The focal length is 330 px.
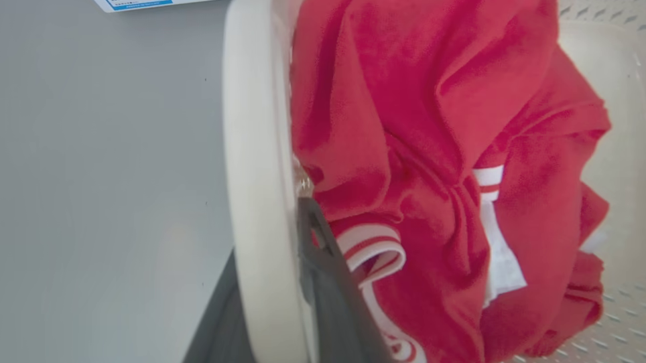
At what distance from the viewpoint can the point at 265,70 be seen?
59 mm

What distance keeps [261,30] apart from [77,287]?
0.740 feet

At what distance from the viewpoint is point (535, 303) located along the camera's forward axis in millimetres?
154

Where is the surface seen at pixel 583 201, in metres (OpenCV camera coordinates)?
(0.126, 0.010, 0.169)

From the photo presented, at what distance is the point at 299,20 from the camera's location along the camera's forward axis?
4.32 inches

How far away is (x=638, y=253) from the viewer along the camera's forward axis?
0.793ft

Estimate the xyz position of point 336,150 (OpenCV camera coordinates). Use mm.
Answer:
(4, -10, 109)

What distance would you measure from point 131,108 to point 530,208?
0.226m

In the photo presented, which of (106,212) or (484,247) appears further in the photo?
(106,212)

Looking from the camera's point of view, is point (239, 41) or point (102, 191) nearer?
point (239, 41)

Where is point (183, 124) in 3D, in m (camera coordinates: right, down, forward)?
(-0.090, -0.036, 0.203)

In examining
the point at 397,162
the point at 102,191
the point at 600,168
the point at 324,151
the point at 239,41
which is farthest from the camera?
the point at 600,168

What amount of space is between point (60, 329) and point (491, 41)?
0.289m

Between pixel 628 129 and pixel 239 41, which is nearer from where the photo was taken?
pixel 239 41

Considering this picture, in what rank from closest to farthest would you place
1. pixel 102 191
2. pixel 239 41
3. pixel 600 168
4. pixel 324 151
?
pixel 239 41, pixel 324 151, pixel 102 191, pixel 600 168

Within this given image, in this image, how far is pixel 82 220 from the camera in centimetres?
19.8

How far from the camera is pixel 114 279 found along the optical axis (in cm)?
20.3

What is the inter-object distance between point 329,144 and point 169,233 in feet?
0.484

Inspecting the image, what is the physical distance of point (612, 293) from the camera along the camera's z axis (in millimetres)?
233

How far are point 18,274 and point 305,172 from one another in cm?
21.7

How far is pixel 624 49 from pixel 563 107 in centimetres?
15.0

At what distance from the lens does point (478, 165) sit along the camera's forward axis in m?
0.151

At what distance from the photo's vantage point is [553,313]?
0.153 m
